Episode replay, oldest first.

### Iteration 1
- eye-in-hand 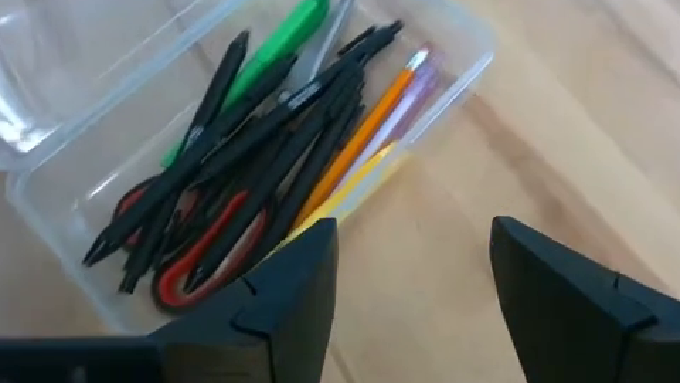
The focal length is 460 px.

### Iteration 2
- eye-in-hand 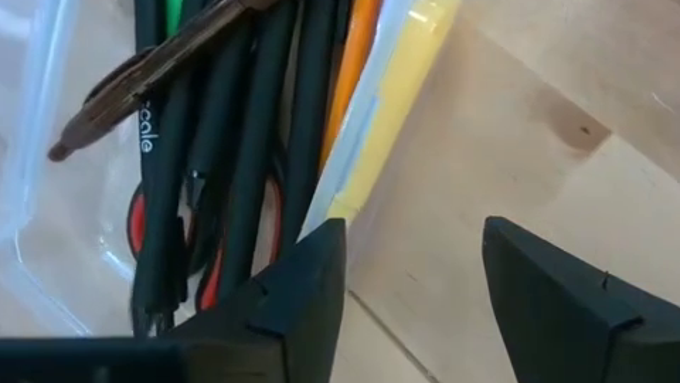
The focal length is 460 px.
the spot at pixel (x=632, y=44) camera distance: 0.10 m
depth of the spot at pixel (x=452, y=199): 0.13 m
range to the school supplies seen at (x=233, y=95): 0.15 m
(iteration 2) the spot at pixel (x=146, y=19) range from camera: 0.16 m
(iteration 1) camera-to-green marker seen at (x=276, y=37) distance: 0.26 m
